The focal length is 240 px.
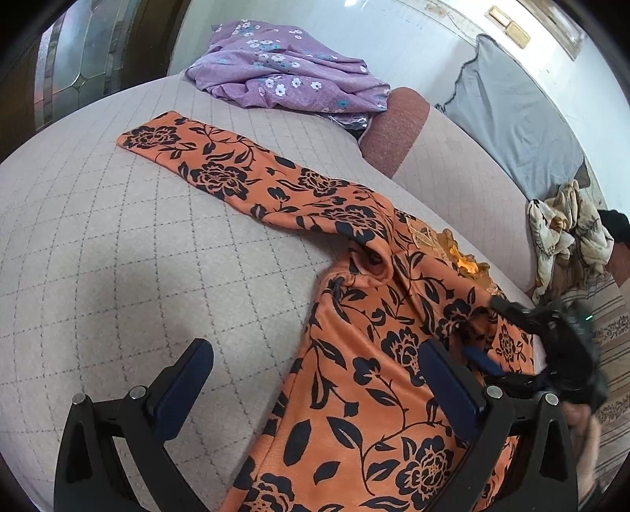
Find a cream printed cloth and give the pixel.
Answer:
(567, 232)

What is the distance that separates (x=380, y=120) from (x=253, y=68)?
0.30 metres

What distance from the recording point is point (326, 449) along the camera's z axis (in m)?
0.13

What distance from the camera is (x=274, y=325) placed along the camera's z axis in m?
0.17

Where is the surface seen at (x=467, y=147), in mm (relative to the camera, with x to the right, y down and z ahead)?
(372, -301, 445)

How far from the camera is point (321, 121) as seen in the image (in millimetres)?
446

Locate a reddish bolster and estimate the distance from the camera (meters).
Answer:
(394, 130), 0.449 meters

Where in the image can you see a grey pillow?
(512, 118)

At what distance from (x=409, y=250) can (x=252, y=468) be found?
12.02 inches

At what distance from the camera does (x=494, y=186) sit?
0.46 metres

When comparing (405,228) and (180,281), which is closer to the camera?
(180,281)

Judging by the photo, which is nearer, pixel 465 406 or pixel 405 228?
pixel 465 406

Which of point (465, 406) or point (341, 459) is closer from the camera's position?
point (465, 406)

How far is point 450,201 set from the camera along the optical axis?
0.49 meters

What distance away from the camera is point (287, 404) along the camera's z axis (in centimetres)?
13.3

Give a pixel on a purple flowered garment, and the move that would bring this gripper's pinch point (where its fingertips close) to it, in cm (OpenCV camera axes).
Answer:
(288, 79), offset (-5.0, -40.7, 22.9)

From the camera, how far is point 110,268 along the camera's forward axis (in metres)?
0.13

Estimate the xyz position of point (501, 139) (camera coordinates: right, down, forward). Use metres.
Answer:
(0.536, -0.377, 0.456)

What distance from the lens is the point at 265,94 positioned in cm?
35.8

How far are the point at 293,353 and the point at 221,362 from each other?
5.1 centimetres

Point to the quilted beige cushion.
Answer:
[99, 236]

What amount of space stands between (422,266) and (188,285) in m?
0.23
